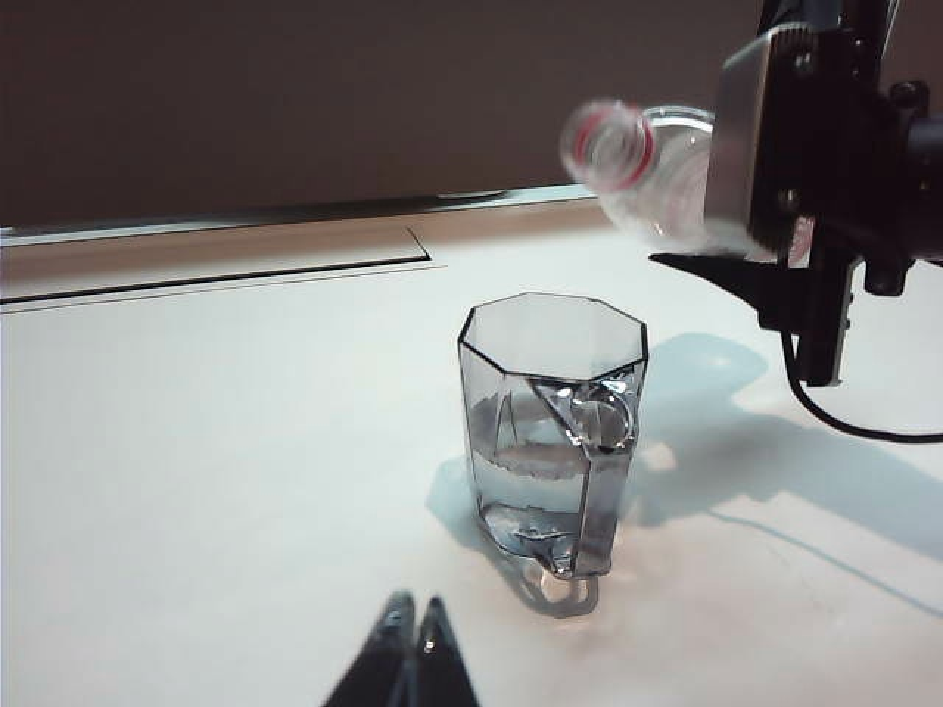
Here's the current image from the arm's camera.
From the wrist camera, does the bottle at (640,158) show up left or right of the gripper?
right
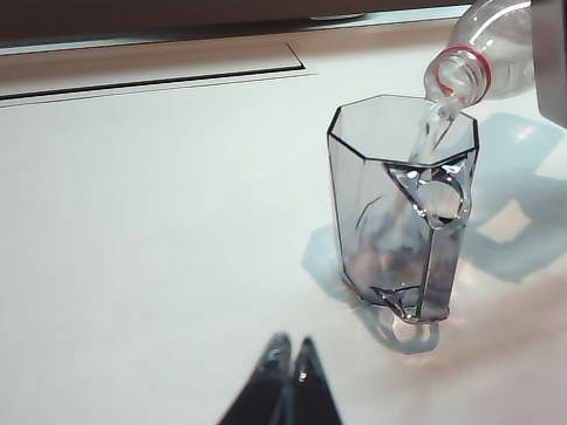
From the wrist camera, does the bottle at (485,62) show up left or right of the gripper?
right
